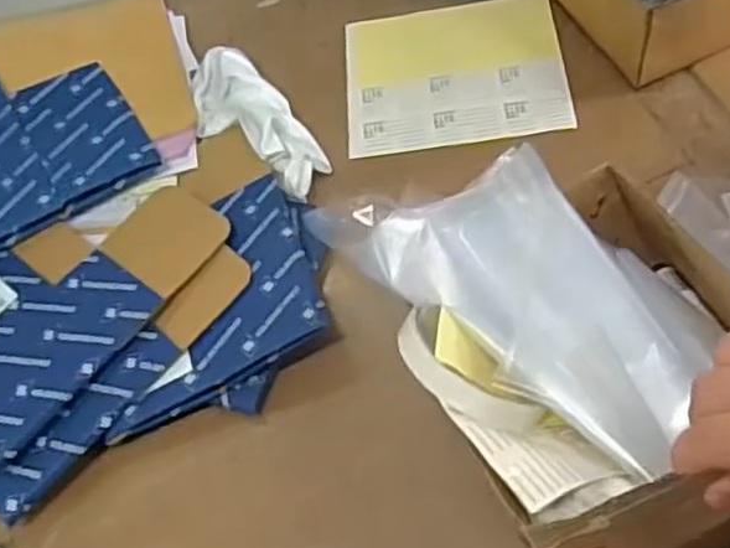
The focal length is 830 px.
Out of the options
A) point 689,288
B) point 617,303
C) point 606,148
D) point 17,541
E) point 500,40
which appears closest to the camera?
point 617,303

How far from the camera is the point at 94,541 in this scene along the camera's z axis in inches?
22.32

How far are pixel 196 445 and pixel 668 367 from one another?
1.115 ft

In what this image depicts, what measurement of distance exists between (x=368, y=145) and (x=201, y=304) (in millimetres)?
200

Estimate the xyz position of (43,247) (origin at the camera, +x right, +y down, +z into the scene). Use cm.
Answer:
(-24.9, -2.1, 66.0)

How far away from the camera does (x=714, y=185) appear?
0.610 m

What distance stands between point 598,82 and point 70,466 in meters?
0.505

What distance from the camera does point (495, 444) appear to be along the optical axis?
385 mm

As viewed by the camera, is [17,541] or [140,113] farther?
[140,113]

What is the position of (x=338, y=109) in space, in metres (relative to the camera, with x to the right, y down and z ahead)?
(-0.022, -0.145, 0.723)

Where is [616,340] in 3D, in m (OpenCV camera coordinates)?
(0.121, 0.032, 0.390)

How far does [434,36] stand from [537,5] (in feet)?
0.326

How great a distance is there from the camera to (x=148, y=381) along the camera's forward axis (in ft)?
1.926

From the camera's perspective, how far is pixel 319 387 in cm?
59.5

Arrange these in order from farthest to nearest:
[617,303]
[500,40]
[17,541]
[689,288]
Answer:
[500,40]
[17,541]
[689,288]
[617,303]

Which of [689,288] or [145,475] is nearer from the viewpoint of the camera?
[689,288]

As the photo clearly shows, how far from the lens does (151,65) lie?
76.9 cm

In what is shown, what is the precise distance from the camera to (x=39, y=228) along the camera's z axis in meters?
0.667

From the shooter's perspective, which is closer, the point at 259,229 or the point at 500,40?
the point at 259,229

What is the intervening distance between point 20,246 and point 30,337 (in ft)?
0.295

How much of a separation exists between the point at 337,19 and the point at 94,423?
1.429 feet

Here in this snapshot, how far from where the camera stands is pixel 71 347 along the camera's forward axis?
599 millimetres

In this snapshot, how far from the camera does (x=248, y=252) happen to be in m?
0.617
